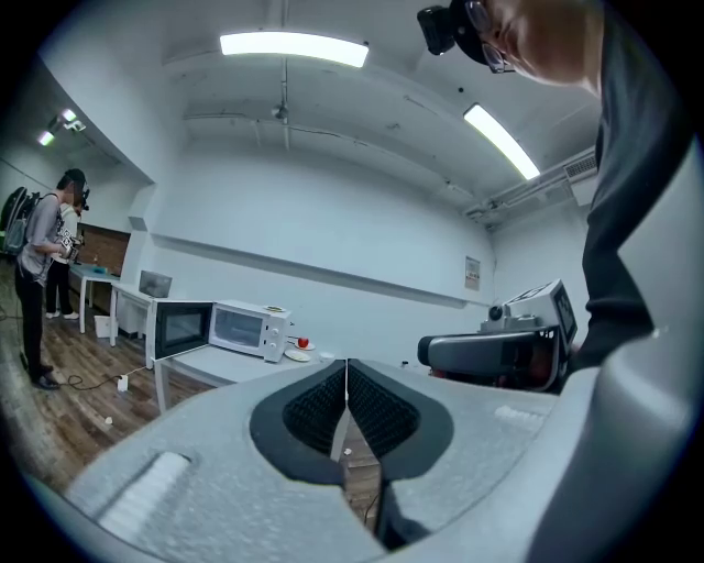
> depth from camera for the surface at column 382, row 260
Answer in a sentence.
The camera sees the surface at column 382, row 260 at a depth of 217cm.
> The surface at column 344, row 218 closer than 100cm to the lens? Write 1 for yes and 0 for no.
0
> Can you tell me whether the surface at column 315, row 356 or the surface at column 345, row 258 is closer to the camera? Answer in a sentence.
The nearer to the camera, of the surface at column 315, row 356 and the surface at column 345, row 258, is the surface at column 315, row 356.
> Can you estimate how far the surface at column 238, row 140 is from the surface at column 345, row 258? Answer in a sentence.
The 3D distance between the surface at column 345, row 258 and the surface at column 238, row 140 comes to 252cm.
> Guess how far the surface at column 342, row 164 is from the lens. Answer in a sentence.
Looking through the camera, the surface at column 342, row 164 is about 217cm away.
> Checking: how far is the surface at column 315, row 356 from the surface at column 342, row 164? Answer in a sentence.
The distance separating the surface at column 315, row 356 and the surface at column 342, row 164 is roughly 250cm.
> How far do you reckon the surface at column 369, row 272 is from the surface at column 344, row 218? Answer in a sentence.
The distance separating the surface at column 369, row 272 and the surface at column 344, row 218 is roughly 77cm.
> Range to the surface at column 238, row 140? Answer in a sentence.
The surface at column 238, row 140 is at a depth of 180cm.
